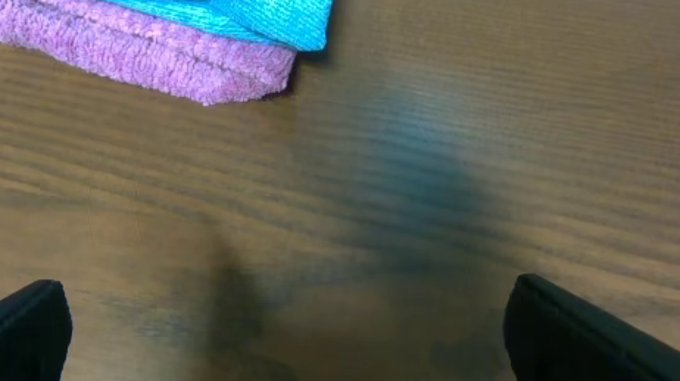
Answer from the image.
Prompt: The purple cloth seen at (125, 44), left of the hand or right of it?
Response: Left

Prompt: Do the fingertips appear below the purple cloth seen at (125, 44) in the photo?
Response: Yes

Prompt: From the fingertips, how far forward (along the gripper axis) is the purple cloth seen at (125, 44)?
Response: Approximately 14.0cm

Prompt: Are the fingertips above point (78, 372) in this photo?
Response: Yes

